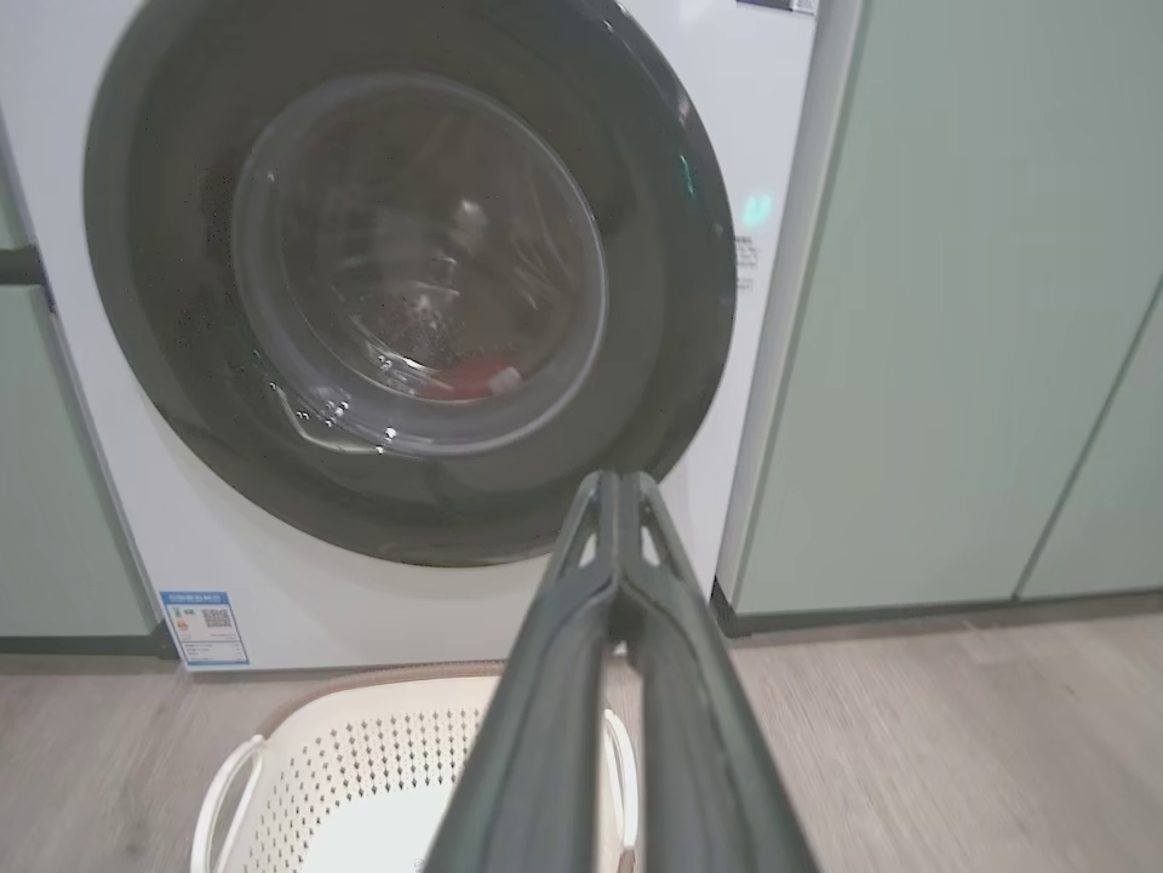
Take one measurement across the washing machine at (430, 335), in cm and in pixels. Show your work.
Physical span ≈ 59.2 cm
Endpoints: (62, 335), (758, 335)
Span in the image = 758 − 62 = 696 px
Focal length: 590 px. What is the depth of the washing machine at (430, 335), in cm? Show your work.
Depth = focal length × physical span ÷ span in the image = 590 × 59.2 ÷ 696 = 50.2 cm
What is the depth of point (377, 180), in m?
0.468
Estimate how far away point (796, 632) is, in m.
0.832
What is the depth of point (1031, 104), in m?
0.503
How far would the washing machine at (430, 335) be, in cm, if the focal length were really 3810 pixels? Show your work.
Depth = focal length × physical span ÷ span in the image = 3810 × 59.2 ÷ 696 = 324.1 cm
